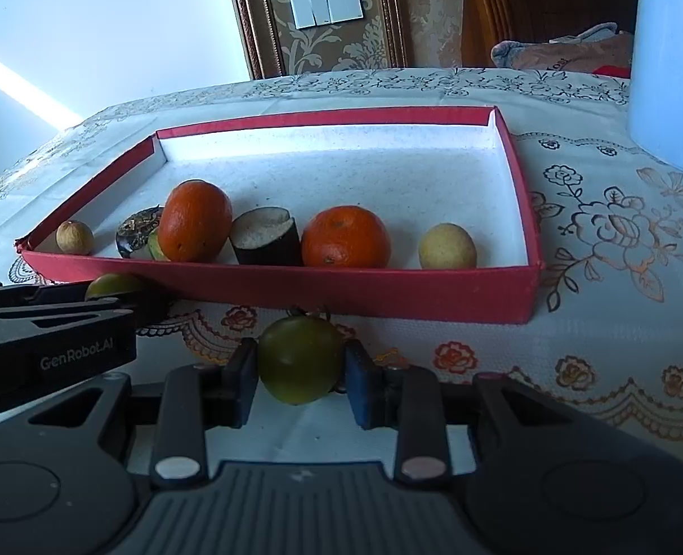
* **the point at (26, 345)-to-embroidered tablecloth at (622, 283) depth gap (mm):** 90
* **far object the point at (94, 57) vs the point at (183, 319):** point at (94, 57)
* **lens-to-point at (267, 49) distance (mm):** 836
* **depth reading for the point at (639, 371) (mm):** 143
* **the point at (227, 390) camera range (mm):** 96
